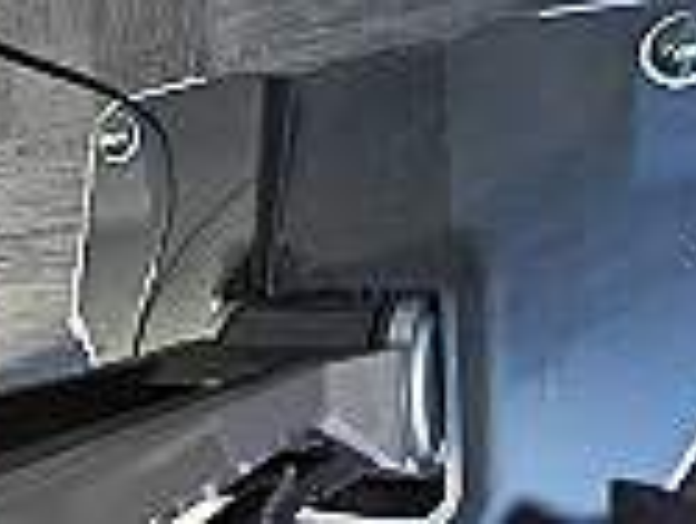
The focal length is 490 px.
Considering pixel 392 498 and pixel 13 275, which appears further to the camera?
pixel 13 275

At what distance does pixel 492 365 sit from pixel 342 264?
0.551 feet

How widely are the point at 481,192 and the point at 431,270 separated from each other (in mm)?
81

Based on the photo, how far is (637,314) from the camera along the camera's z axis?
34.5 cm

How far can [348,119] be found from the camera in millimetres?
506

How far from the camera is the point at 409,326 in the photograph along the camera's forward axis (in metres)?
0.33

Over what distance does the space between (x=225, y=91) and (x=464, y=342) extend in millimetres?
358

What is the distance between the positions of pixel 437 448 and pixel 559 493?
3.75 inches

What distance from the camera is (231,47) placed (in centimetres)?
84.0

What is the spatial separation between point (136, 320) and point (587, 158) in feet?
1.50

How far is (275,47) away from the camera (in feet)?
2.65

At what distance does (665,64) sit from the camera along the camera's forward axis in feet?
1.16

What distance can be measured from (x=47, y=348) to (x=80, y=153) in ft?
1.27

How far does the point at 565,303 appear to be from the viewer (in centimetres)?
36.4

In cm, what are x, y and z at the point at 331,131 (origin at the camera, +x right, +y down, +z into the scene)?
(-1.7, -13.6, 51.0)

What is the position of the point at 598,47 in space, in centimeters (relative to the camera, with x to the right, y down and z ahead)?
(20.3, -17.3, 38.3)

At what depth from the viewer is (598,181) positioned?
0.37 metres

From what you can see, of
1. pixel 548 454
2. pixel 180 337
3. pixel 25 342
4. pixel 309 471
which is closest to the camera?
pixel 309 471

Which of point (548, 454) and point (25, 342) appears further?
point (25, 342)

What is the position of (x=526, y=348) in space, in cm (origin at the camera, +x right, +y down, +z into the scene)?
(13.8, 6.7, 36.8)

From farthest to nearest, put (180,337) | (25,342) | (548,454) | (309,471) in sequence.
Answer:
(25,342), (180,337), (548,454), (309,471)

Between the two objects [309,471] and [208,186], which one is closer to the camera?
[309,471]

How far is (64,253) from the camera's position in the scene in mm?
970
